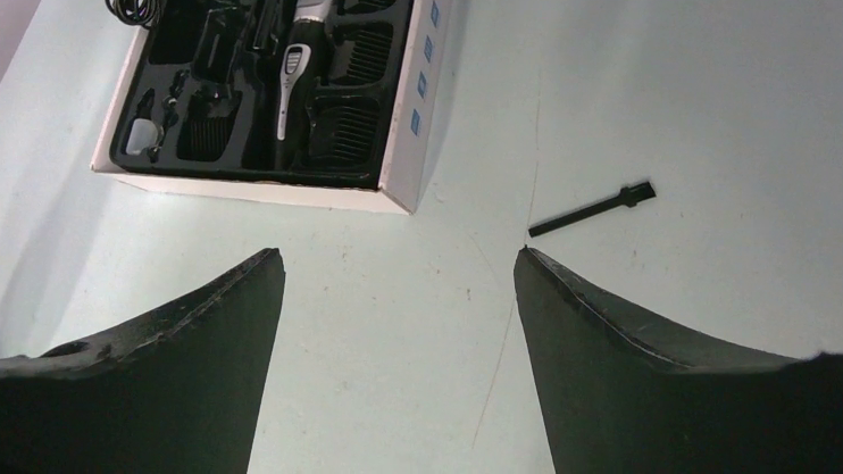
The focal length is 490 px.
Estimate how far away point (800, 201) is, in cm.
27.2
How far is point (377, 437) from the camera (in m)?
0.319
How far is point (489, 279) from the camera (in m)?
0.322
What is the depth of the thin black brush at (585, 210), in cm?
29.7
